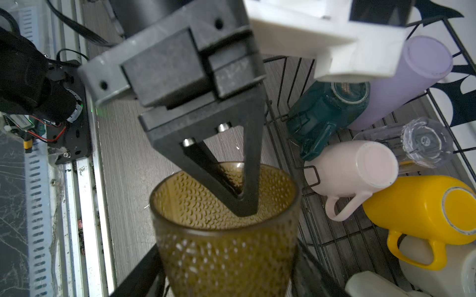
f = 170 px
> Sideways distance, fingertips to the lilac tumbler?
Right: 243 millimetres.
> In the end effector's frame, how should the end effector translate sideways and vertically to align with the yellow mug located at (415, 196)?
Right: 241 millimetres, down: 56 millimetres.
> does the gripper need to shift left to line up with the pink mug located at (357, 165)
Nope.
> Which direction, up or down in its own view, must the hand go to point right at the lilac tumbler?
Up.
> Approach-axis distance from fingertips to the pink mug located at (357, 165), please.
107 millimetres.
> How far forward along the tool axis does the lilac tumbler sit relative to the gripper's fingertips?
164 millimetres.
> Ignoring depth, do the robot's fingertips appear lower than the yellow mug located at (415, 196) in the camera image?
Yep.
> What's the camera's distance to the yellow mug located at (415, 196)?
210 millimetres.
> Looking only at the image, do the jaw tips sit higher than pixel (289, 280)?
Yep.
